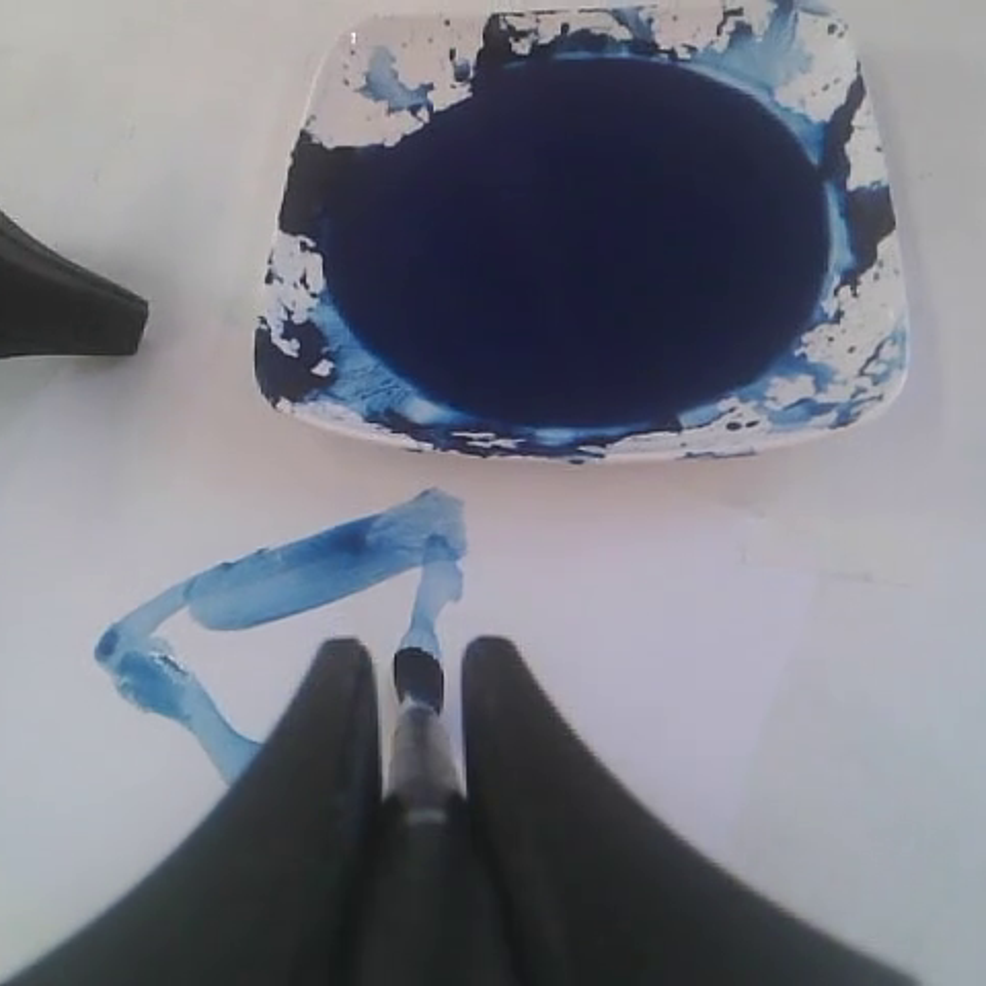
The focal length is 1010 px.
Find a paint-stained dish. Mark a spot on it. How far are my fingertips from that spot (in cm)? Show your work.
Where the fingertips would meet: pixel (411, 733), depth ≈ 12.0 cm
Paint-stained dish: pixel (580, 235), depth ≈ 41.0 cm
Ahead = object depth − fingertip depth = 41.0 − 12.0 = 29.0 cm
Right of the fingertips ≈ 7.2 cm
Down from the fingertips ≈ -12.0 cm
Straight-line distance = √(ahead² + right² + down²) = √(29.0² + 7.2² + (-12.0)²) = 32.2 cm
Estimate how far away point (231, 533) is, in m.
0.37
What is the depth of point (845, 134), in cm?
40.9
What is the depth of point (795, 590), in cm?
32.5
